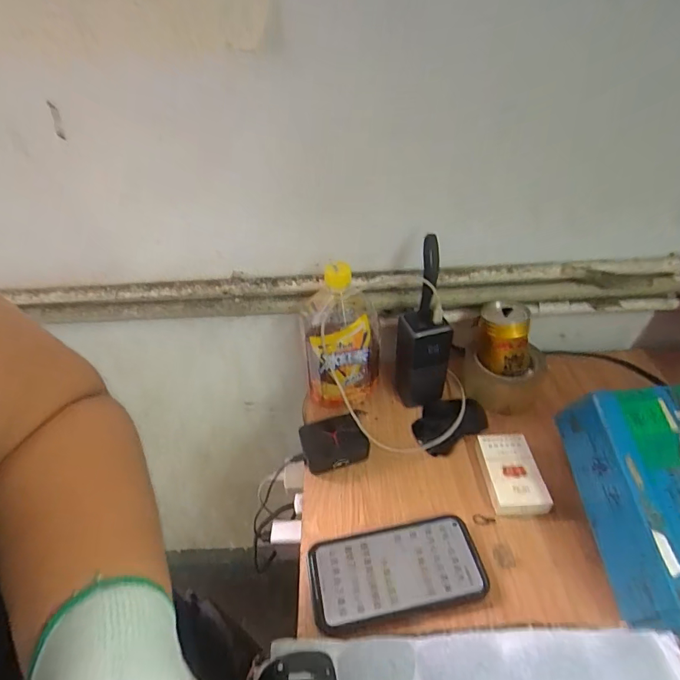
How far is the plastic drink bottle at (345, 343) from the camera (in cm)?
53.9
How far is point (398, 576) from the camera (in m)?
0.406
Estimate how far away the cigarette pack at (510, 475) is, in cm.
48.7
